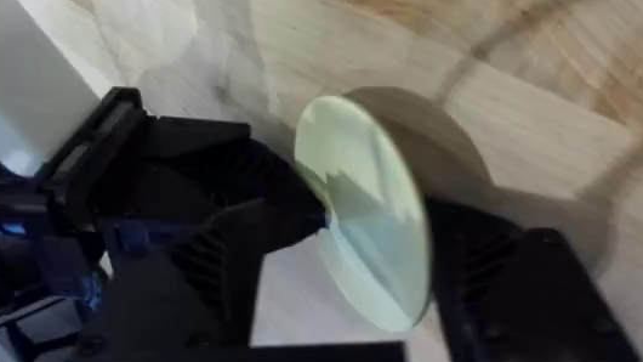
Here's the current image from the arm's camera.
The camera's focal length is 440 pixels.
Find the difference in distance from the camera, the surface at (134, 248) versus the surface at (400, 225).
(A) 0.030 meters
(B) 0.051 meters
A
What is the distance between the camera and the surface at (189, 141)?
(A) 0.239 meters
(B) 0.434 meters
A
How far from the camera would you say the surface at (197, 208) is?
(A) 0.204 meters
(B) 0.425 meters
A
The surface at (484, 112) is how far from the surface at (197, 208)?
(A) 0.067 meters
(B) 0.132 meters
B
